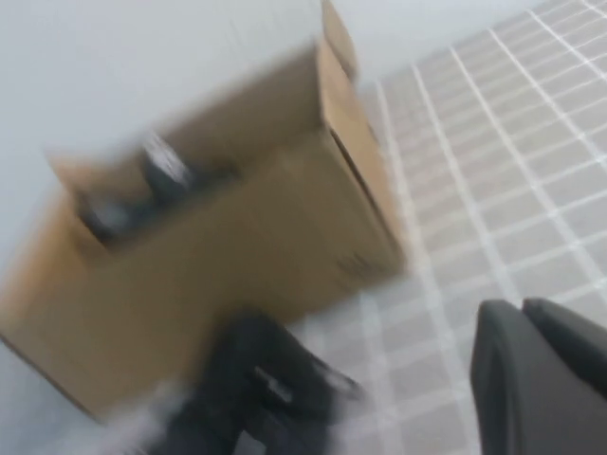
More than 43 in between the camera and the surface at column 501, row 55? Nope.
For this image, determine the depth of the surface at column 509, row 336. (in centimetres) About 10.1 cm from the camera.
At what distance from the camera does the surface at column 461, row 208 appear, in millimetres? It's about 456 mm away.
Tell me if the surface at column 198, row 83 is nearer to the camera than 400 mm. Nope.
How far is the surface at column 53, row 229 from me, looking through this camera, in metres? 0.563 m.
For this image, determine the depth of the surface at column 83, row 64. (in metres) About 0.735 m.
